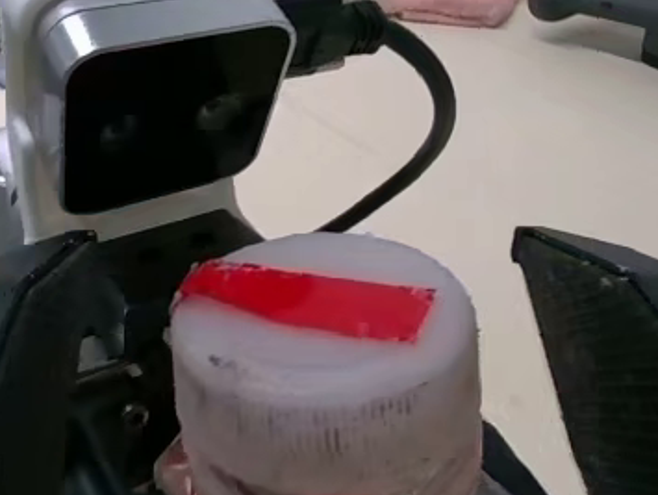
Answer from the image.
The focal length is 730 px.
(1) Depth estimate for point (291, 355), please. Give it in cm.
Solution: 8.5cm.
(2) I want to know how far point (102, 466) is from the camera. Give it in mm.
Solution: 115mm.
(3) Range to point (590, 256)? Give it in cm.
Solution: 8.9cm.
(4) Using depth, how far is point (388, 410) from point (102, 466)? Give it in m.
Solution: 0.057m.
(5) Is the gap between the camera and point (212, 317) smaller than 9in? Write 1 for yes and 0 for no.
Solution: 1
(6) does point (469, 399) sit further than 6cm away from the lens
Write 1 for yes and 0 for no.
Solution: 1
